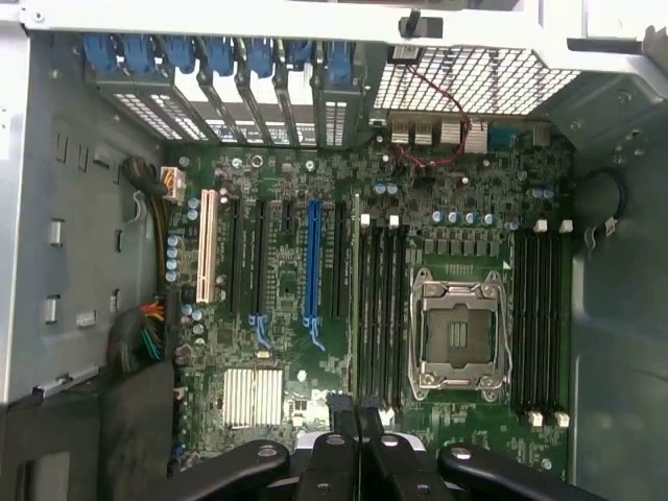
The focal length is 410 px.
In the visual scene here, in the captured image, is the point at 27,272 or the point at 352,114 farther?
the point at 352,114

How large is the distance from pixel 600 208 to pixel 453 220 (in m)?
0.10

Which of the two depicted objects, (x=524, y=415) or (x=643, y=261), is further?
(x=524, y=415)

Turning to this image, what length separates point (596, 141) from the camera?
26.4cm

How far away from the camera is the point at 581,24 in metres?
0.20

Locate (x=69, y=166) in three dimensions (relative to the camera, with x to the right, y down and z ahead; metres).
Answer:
(-0.137, -0.046, 0.212)

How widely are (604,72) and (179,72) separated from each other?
216mm

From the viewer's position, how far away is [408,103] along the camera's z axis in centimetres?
28.3

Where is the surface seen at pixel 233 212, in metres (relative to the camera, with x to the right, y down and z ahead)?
(-0.077, -0.033, 0.315)

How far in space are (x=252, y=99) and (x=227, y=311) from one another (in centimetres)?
15.7

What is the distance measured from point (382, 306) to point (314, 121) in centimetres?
14.7

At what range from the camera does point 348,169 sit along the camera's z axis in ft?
1.08

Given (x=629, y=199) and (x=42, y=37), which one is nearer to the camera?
(x=42, y=37)

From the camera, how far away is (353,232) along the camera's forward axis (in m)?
0.32

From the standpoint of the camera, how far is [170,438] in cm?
29.1

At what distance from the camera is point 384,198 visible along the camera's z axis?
327mm

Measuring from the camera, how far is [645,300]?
0.25 metres
